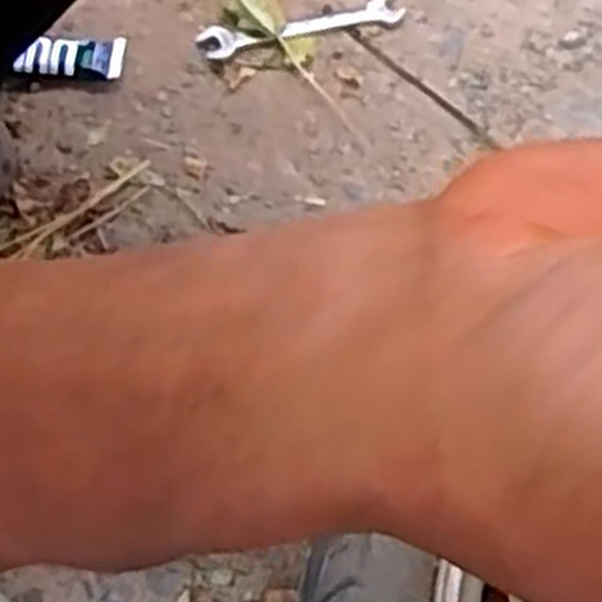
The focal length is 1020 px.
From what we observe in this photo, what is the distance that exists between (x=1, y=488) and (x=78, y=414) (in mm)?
31

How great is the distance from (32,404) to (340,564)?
284mm

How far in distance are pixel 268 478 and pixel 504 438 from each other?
4.0 centimetres

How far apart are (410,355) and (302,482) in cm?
2.6

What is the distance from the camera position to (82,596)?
1.690 ft

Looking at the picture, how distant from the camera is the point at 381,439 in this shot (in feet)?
0.449

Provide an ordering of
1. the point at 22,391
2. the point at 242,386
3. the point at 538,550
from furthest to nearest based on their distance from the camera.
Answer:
1. the point at 22,391
2. the point at 242,386
3. the point at 538,550

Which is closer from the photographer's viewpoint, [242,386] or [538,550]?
[538,550]

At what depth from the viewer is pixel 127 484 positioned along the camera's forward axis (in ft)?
0.568

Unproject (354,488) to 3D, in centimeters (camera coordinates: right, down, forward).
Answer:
(0.7, 2.6, 14.1)

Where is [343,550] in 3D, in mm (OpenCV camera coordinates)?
(19, 112, 451)

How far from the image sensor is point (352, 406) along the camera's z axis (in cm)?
14.0

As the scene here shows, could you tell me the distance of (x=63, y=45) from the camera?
701 mm

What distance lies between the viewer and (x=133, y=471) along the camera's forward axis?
0.172 metres

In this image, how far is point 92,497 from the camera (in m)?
0.180

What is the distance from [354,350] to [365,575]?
325 mm

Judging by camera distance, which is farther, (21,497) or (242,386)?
(21,497)

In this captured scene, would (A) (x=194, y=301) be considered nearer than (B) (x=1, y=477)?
Yes

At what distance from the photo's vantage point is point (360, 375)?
0.140 metres

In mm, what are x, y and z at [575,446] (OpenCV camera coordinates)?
(32, 17, 119)

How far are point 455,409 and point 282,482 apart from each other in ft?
0.105

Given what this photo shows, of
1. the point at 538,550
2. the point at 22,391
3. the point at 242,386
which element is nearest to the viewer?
the point at 538,550

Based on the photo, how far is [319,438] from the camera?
5.64 inches
